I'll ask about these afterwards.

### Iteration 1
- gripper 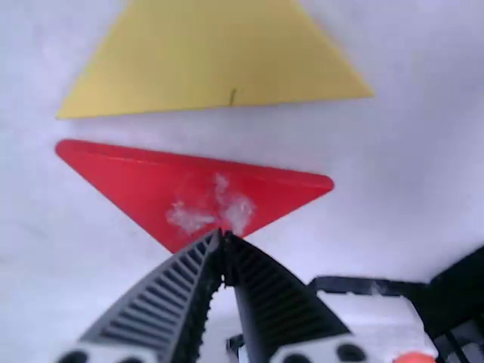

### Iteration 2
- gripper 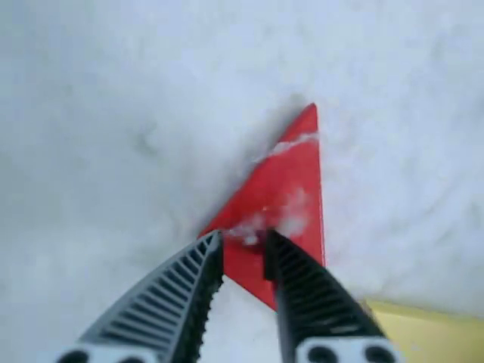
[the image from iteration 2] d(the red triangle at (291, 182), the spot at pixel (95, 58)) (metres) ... 0.08
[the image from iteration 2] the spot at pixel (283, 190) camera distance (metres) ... 0.12
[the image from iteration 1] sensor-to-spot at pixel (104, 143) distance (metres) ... 0.12
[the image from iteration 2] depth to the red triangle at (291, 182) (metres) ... 0.12
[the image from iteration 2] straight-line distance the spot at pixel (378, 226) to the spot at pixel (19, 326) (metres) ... 0.15
